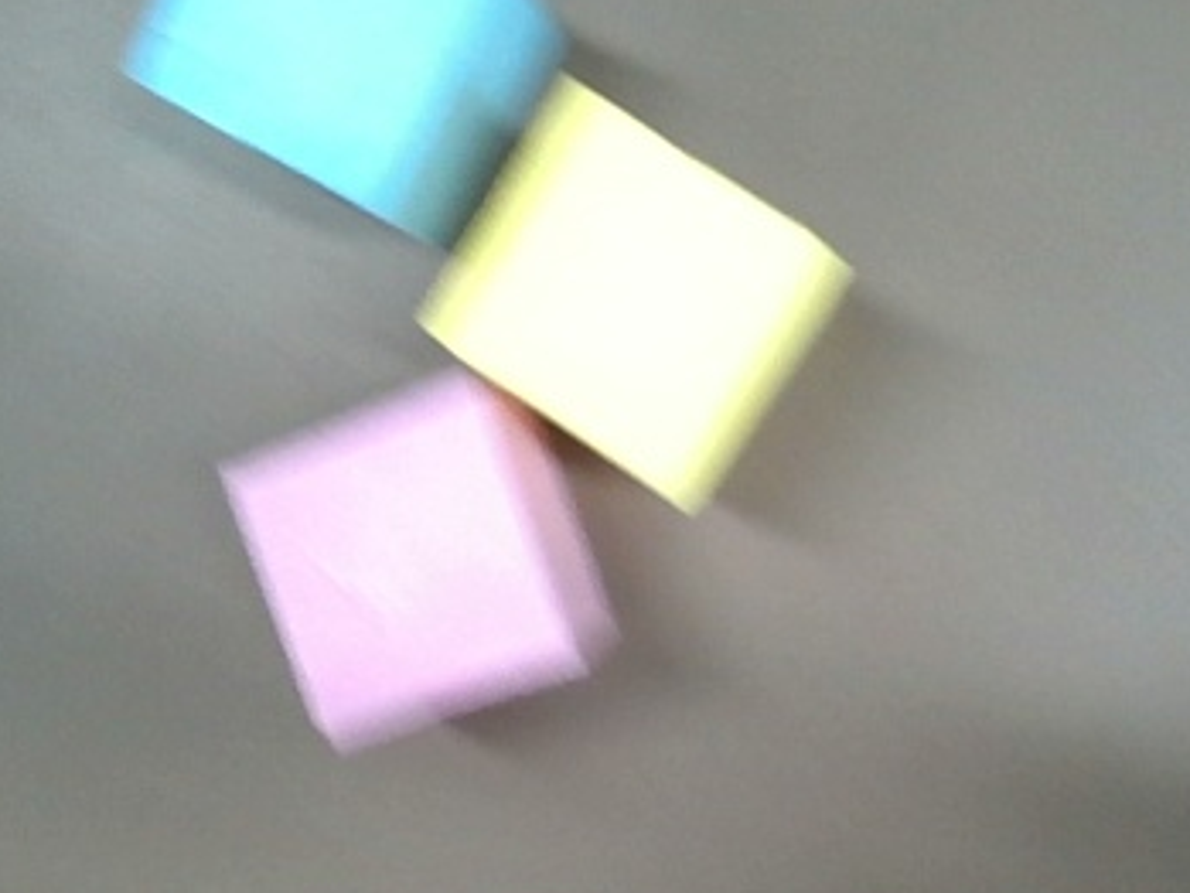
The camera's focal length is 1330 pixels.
<question>Taking image rows numbered from the bottom, is the row of the pink cube at pixel (x=421, y=560) minus the row of the yellow block at pixel (x=618, y=288) positive or negative?</question>
<answer>negative</answer>
<question>If this photo were rotated 90 degrees clockwise, would the pink cube at pixel (x=421, y=560) be below or above the yellow block at pixel (x=618, y=288)?</question>
<answer>above</answer>
<question>A gripper sweeps horizontally across the image from the left edge to the right edge. Which does it pass first, the yellow block at pixel (x=618, y=288) or the pink cube at pixel (x=421, y=560)?</question>
<answer>the pink cube</answer>
